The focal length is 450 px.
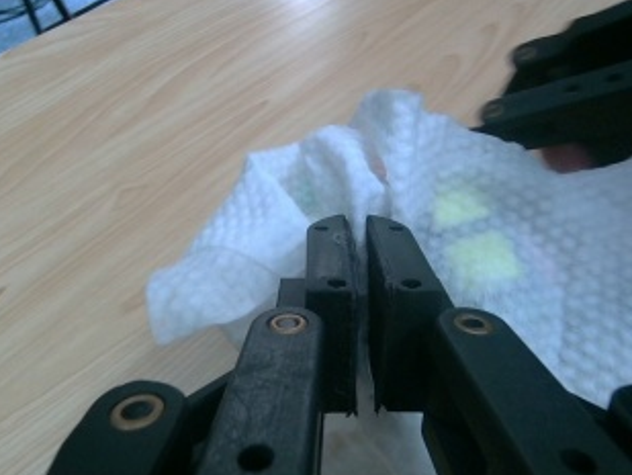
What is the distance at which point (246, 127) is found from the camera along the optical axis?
0.27 metres

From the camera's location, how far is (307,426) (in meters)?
0.05

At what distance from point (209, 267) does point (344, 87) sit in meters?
0.20

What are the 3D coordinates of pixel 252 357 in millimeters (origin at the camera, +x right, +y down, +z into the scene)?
(-9, 17, 64)

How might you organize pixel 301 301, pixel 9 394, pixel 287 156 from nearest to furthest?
pixel 301 301, pixel 287 156, pixel 9 394

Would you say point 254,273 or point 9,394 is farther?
point 9,394

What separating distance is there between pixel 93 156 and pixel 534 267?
0.809 ft

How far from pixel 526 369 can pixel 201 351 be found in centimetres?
15.4

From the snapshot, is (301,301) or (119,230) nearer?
(301,301)

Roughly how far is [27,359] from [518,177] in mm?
205

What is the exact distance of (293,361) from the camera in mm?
63

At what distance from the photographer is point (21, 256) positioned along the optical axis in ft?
0.73

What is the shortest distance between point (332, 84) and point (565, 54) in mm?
168

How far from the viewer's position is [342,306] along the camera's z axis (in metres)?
0.08

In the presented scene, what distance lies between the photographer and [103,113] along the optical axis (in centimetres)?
28.1

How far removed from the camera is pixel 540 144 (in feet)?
0.48

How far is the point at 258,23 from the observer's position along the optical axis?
33.0cm

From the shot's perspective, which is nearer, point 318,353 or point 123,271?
point 318,353

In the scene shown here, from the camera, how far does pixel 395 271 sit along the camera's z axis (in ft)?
0.27

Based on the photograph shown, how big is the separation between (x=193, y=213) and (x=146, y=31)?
0.603 feet

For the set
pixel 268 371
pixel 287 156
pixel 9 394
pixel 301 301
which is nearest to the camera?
pixel 268 371

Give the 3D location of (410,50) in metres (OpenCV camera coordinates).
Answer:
(0.064, -0.128, 0.304)

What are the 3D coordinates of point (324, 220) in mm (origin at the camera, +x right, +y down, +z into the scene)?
(2, -4, 111)
